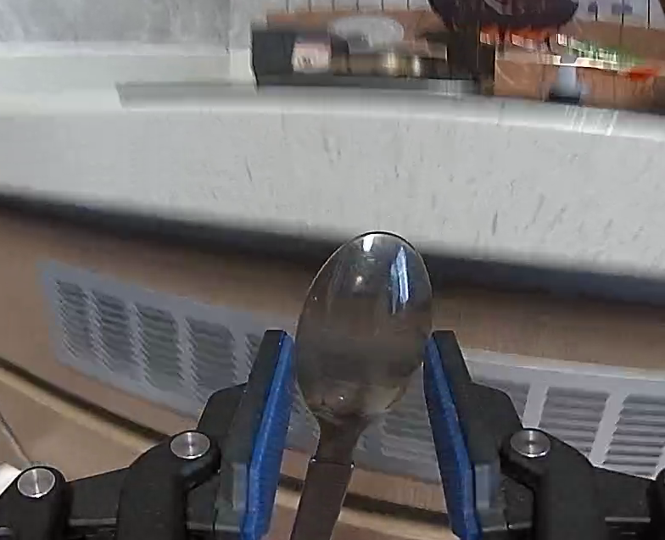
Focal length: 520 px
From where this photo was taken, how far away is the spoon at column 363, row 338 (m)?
0.125 metres
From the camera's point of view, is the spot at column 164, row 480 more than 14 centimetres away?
no
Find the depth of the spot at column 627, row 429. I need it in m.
0.211 metres
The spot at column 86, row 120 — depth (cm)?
23.5 centimetres
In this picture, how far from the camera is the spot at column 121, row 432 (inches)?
14.1 inches
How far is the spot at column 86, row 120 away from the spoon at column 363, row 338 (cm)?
19.4 centimetres
